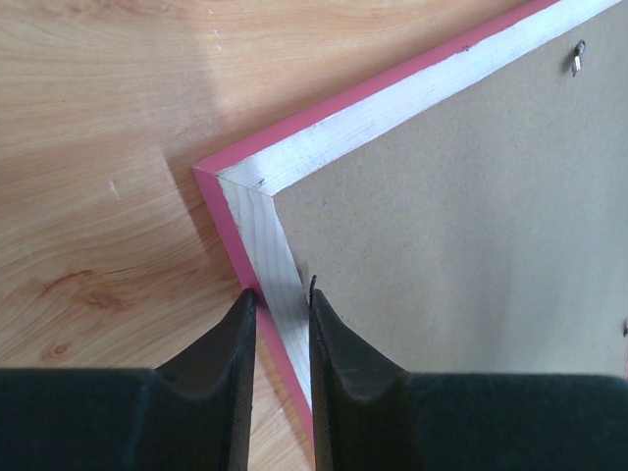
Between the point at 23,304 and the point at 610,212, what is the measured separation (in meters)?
0.340

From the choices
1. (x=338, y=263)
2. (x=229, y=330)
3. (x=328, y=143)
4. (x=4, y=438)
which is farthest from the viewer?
(x=338, y=263)

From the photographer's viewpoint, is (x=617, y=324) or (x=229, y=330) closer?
(x=229, y=330)

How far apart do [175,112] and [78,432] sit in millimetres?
107

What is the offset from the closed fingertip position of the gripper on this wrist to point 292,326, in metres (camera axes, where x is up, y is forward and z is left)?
(-0.013, 0.006, -0.003)

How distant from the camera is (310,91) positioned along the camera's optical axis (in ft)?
0.483

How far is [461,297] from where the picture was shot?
0.736 feet

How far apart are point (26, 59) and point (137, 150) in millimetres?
34

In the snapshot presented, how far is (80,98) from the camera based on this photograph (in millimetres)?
106

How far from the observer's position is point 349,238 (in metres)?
0.168

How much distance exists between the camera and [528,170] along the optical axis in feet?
0.743

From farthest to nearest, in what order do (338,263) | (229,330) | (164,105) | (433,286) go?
(433,286), (338,263), (164,105), (229,330)

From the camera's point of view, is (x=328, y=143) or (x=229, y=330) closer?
(x=229, y=330)

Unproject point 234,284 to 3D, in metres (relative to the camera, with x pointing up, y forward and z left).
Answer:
(-0.017, 0.150, 0.029)

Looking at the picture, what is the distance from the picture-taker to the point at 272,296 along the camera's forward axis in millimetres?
145

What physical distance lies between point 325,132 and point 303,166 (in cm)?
1.3

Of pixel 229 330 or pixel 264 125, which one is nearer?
pixel 229 330

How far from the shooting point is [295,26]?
13.7cm

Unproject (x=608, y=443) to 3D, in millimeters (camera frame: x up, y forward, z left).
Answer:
(-15, 32, -22)

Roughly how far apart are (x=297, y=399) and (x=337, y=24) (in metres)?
0.144

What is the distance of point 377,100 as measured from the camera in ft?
0.483

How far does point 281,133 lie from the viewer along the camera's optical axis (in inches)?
5.28

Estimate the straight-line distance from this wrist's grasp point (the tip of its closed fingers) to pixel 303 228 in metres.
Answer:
0.024

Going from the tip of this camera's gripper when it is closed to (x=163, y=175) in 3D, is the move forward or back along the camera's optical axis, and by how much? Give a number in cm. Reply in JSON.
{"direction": "back", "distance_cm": 2.4}

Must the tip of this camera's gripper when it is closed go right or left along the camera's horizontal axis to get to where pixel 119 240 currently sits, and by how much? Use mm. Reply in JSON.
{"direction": "left", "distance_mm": 47}

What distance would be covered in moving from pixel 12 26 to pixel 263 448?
174 mm

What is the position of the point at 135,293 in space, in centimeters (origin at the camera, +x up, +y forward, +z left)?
(-1.8, 12.9, 5.6)
